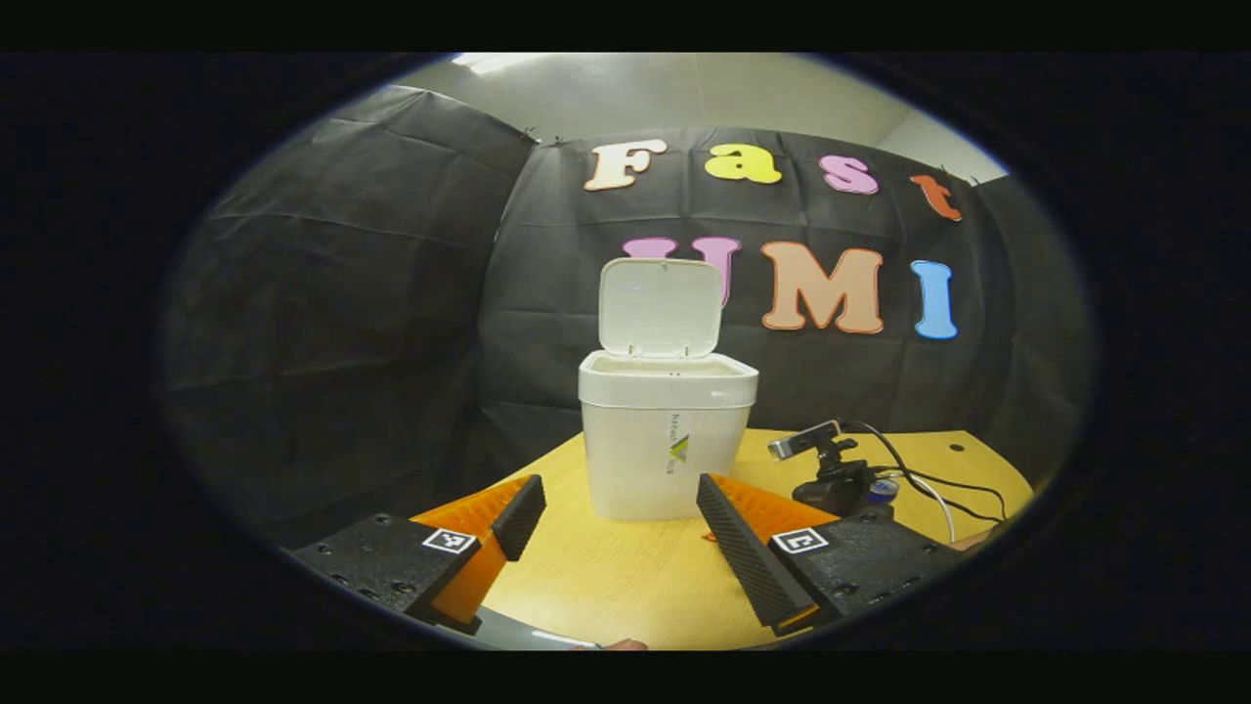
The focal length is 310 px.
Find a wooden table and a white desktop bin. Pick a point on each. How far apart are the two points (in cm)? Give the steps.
Wooden table: pixel (626, 578), depth ~ 27.7 cm
White desktop bin: pixel (666, 449), depth ~ 35.1 cm
Offset in the image plane ~ 18.1 cm
Depth offset = 35.1 - 27.7 = 7.4 cm
Straight-line distance = sqrt(offset in the image plane**2 + depth offset**2) = sqrt(18.1**2 + 7.4**2) = 19.6 cm
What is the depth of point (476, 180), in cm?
75.2
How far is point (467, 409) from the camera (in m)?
0.907
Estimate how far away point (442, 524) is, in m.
0.082
